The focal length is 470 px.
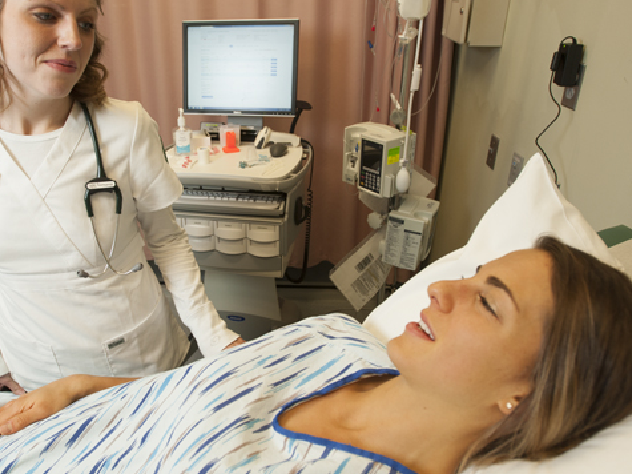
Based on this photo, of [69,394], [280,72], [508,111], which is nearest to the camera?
[69,394]

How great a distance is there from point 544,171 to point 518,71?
2.34ft

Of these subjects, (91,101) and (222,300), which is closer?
(91,101)

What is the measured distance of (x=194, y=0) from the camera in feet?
7.34

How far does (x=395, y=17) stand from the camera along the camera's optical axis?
2.12 m

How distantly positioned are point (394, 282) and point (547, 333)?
193cm

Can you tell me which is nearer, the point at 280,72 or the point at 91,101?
the point at 91,101

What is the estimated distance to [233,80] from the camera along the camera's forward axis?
2.11 metres

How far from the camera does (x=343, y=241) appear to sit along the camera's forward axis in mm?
2679

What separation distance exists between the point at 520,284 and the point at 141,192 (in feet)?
2.73

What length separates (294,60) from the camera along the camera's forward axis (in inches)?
81.0

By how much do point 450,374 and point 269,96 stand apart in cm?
163

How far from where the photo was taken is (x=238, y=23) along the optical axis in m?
2.02

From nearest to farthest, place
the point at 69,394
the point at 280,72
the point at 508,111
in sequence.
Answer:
the point at 69,394 → the point at 508,111 → the point at 280,72

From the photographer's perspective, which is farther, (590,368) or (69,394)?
(69,394)

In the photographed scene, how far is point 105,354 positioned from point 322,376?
1.82 ft

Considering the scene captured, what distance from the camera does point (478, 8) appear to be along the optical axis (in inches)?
68.6

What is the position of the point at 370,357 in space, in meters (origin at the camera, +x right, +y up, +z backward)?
(0.11, -0.26, -1.03)

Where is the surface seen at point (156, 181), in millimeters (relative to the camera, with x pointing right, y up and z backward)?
(-393, 135, -1097)

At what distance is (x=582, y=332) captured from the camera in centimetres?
75

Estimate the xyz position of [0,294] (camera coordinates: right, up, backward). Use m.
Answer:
(-0.79, -0.15, -1.08)

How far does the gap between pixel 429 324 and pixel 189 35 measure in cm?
179

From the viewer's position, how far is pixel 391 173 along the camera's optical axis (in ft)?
5.64
